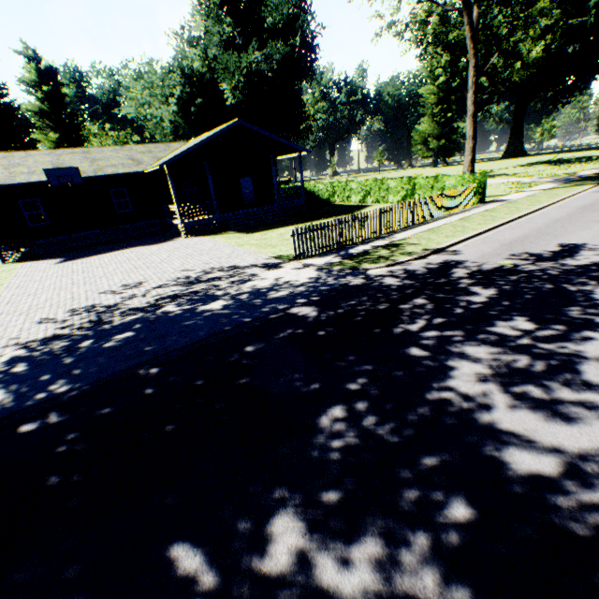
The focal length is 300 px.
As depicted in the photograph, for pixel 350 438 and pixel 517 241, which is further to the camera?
pixel 517 241

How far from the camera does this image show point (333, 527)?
3.05 m

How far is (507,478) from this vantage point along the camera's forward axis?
10.8 ft

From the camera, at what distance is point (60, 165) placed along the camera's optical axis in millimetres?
20078

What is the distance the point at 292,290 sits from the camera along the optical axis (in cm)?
905

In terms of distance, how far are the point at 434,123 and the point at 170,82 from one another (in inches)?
2137

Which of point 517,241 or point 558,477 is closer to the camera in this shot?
point 558,477

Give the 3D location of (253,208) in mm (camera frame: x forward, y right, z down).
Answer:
(23281, -3601, -7094)

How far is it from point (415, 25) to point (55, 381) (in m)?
51.4

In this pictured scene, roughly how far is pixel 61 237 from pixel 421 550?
2506cm

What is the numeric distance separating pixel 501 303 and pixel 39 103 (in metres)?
63.7

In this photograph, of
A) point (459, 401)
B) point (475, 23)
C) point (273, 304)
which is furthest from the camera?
point (475, 23)

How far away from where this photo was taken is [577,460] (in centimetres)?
339

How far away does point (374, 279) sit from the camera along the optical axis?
919cm

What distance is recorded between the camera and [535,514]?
2.96m

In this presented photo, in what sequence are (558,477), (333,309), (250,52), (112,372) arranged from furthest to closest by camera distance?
(250,52) > (333,309) > (112,372) > (558,477)

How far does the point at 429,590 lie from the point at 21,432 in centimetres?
600

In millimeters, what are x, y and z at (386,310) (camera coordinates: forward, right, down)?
(7242, 2093, 260)

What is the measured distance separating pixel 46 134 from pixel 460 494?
65.5 meters

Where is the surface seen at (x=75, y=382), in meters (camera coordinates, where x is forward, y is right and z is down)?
(5.91, -4.43, 1.64)

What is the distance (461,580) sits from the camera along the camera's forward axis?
2564mm

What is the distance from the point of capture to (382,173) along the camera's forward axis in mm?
73000

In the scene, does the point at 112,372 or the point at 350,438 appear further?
the point at 112,372
